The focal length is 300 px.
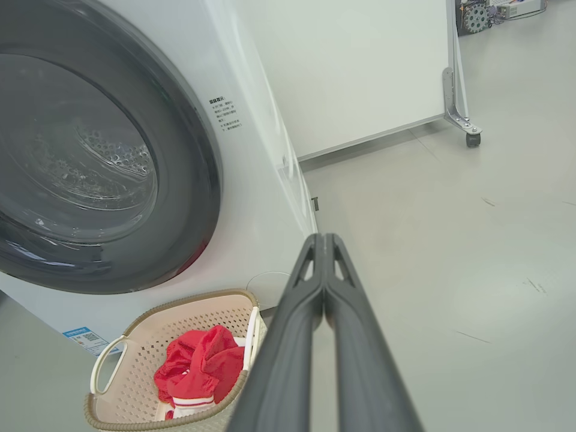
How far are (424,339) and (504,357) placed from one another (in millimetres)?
113

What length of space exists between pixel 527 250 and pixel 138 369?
2.356 feet

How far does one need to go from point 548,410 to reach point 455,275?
24.3 cm

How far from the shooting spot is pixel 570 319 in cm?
39.9

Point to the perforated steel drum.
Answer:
(109,156)

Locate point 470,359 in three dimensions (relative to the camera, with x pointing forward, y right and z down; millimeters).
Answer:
(416, 272, 215)

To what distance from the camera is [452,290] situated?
0.515m

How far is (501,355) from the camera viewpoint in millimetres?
402

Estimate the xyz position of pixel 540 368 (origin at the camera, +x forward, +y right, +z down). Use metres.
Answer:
(0.370, 0.347, 0.211)

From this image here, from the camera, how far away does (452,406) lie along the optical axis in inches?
14.98

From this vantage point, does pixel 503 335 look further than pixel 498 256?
No

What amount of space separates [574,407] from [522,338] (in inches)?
4.02

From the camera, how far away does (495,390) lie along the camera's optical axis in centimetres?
37.3

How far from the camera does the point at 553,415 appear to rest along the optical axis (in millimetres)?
327

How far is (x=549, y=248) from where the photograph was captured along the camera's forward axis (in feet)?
1.652

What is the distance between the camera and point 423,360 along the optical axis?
0.442 m
